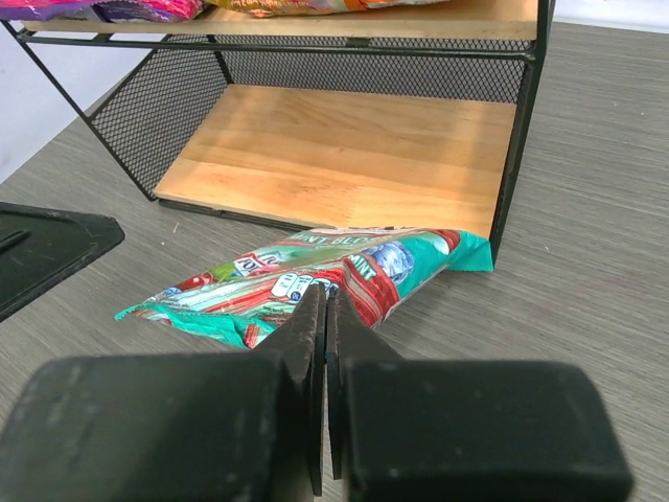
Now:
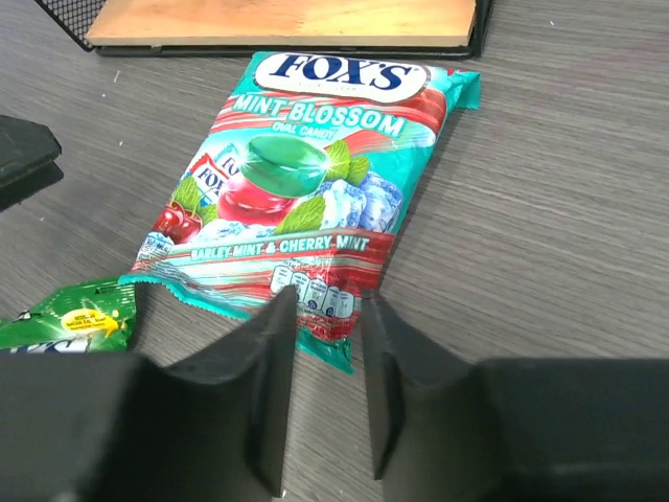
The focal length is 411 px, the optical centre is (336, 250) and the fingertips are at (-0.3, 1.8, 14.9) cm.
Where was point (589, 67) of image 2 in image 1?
[576, 291]
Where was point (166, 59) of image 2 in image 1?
[223, 219]
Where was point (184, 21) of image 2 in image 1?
[245, 195]
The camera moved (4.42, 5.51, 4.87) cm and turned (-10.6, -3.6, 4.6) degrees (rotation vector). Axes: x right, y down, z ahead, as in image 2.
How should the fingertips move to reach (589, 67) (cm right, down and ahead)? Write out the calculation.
In image 1: (576, 291)
Lens distortion: small
Corrected for the turn = (576, 291) rotated by (10.6, 3.6, -4.6) degrees = (612, 194)
Disparity in y = 194 - 67 = 127 px
Pixels from centre = 194 - 250 = -56 px
Depth = (focal length * move down - pixels from centre * move ahead) / disparity = (411 * 5.51 - (-56) * 4.87) / 127 = (2264.61 - (-272.72)) / 127 = 2537.33 / 127 = 20.0 cm
Right of the camera: about 12.5 cm
Down from the camera: about -9.0 cm
Offset = (right, down, depth) - fingertips = (12.5, -9.0, 20.0) - (-0.3, 1.8, 14.9) = (12.8, -10.8, 5.1) cm
Would closing now pinch that exact spot? no
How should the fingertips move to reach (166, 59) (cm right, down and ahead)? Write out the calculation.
In image 1: (223, 219)
Lens distortion: small
Corrected for the turn = (223, 219) rotated by (10.6, 3.6, -4.6) degrees = (242, 150)
Disparity in y = 150 - 59 = 91 px
Pixels from centre = 150 - 250 = -100 px
Depth = (focal length * move down - pixels from centre * move ahead) / disparity = (411 * 5.51 - (-100) * 4.87) / 91 = (2264.61 - (-487)) / 91 = 2751.61 / 91 = 30.2 cm
Right of the camera: about -12.6 cm
Down from the camera: about -14.2 cm
Offset = (right, down, depth) - fingertips = (-12.6, -14.2, 30.2) - (-0.3, 1.8, 14.9) = (-12.3, -16.0, 15.3) cm
Would closing now pinch that exact spot? no
